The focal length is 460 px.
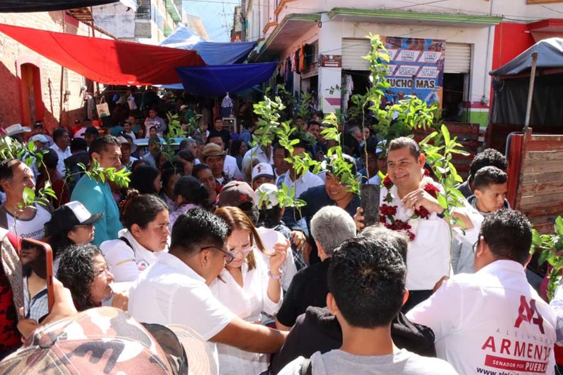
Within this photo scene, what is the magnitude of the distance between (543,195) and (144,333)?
16.6 ft

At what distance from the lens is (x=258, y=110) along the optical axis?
3.92 metres

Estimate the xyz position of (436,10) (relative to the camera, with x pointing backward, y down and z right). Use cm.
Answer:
(-1098, -420, 367)

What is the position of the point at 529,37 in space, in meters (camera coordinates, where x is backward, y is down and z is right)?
(-11.88, -3.84, 6.35)

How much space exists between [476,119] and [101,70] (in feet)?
30.2

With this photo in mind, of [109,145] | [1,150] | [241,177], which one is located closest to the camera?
[1,150]

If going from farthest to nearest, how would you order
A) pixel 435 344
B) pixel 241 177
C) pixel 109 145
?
pixel 241 177 → pixel 109 145 → pixel 435 344

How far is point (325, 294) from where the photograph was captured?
2.28 metres

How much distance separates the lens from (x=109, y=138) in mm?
4141

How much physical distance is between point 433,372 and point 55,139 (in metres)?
7.41

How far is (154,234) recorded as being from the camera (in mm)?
2893

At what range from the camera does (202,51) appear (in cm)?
1433

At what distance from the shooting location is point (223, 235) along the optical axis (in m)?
2.20

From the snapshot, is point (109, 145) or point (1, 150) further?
point (109, 145)

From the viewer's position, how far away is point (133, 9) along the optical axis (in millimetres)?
6008

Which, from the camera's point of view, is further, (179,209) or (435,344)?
(179,209)

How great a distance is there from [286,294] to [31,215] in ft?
7.30

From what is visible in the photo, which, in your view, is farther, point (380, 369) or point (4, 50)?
point (4, 50)

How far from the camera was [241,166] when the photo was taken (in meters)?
6.91

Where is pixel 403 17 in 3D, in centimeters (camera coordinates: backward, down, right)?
(-1055, -386, 278)

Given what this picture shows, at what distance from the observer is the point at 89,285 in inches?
94.3

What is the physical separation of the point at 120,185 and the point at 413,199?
2104mm

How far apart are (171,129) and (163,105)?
30.8 feet
